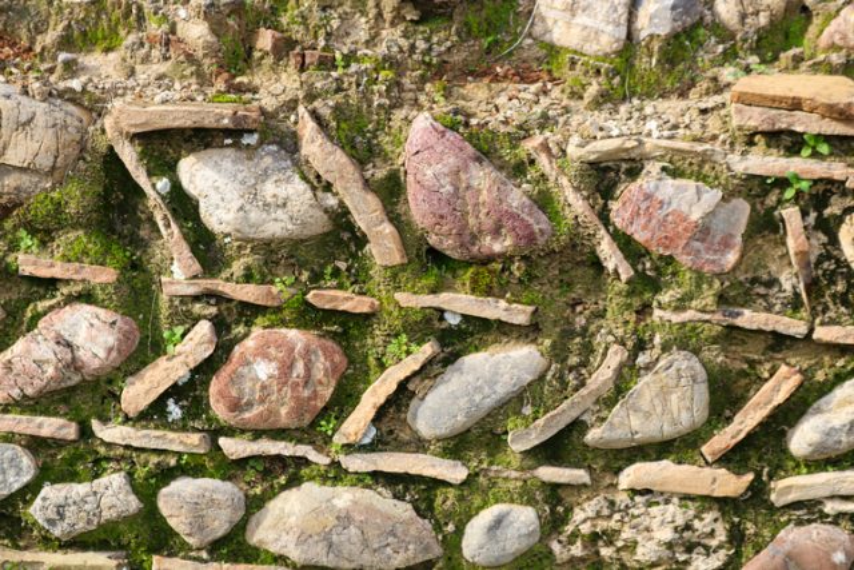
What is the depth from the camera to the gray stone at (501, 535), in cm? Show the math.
Opposite edges: (462, 535), (540, 535)
Actual size across the line of sight ~ 36.2 cm
Apparent size = 540 - 462 = 78 px
Focal length ~ 800 px
Depth = focal length * actual size / apparent size = 800 * 36.2 / 78 = 371.3 cm
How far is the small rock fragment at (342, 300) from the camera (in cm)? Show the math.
Opposite edges: (305, 297), (379, 306)
Actual size across the line of sight ~ 34.7 cm
Apparent size = sqrt((379 - 305)**2 + (306 - 297)**2) = 75 px
Depth = focal length * actual size / apparent size = 800 * 34.7 / 75 = 370.1 cm
